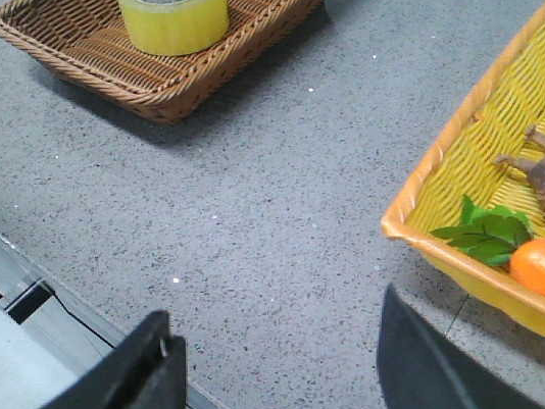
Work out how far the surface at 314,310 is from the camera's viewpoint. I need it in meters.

That's 0.347 meters.

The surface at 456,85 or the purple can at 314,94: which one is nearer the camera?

I can't spot any purple can.

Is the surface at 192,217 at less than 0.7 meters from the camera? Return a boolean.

true

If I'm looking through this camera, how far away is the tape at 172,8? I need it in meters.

Estimated at 0.488 meters.

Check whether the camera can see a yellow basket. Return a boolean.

true

